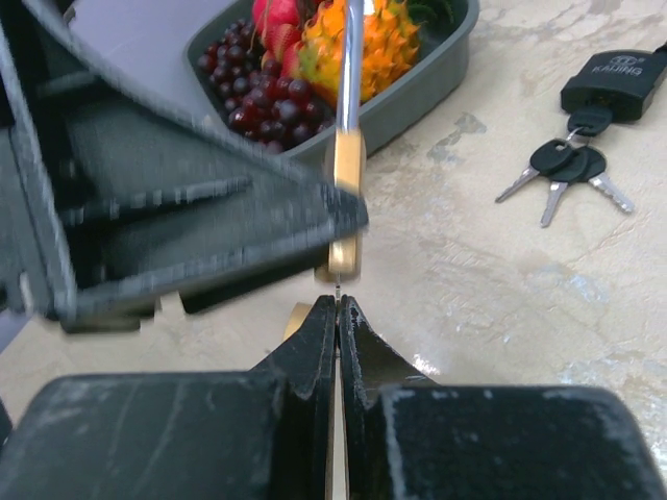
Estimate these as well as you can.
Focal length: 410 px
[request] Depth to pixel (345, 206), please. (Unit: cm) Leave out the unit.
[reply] 12.1
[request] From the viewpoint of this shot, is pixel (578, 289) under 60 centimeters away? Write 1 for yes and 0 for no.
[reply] 1
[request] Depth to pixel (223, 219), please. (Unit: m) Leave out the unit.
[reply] 0.116
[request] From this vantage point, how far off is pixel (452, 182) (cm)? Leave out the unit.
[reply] 33.3
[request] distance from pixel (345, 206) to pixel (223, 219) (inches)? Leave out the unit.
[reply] 1.4
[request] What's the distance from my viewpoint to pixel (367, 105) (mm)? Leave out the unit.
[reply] 325
